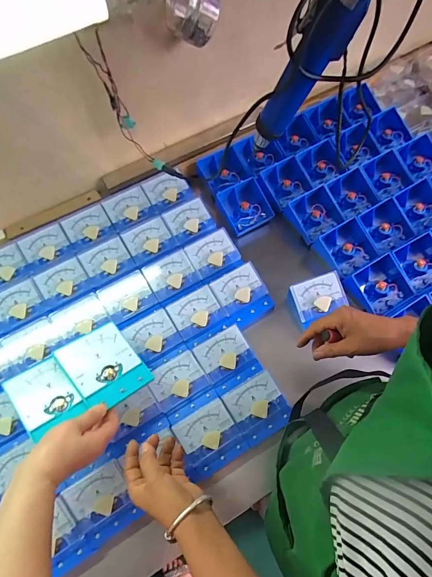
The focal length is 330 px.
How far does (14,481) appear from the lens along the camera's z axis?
13.32 inches

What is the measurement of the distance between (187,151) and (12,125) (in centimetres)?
33.4

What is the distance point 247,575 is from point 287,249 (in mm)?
544

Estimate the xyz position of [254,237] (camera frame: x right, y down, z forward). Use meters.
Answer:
(0.082, -0.103, 0.710)

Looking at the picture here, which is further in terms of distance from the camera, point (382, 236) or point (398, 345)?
point (382, 236)

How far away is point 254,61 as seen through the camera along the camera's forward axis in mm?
695

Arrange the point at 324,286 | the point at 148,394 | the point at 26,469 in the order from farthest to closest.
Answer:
1. the point at 324,286
2. the point at 148,394
3. the point at 26,469

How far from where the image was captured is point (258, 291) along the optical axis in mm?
617

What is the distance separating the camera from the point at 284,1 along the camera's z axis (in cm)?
54.7

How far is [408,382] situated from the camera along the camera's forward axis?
23.4 centimetres

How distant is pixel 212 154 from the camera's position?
0.75 m

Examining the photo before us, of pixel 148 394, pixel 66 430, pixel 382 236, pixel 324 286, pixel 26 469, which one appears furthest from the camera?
pixel 382 236

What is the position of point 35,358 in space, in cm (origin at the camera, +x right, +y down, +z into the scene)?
(-30.9, 12.4, 57.9)

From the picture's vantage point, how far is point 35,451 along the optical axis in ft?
1.20

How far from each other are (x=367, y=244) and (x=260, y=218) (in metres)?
0.22

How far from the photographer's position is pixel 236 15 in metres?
0.58

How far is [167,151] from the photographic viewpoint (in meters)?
0.77

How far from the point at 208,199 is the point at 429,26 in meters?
0.68

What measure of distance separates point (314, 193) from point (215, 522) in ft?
2.00

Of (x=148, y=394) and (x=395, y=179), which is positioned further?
(x=395, y=179)

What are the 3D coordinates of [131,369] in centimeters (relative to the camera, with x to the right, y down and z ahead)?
(-12.5, 12.3, 49.1)

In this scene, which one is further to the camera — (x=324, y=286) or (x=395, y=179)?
(x=395, y=179)

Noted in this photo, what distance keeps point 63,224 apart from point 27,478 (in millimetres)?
493
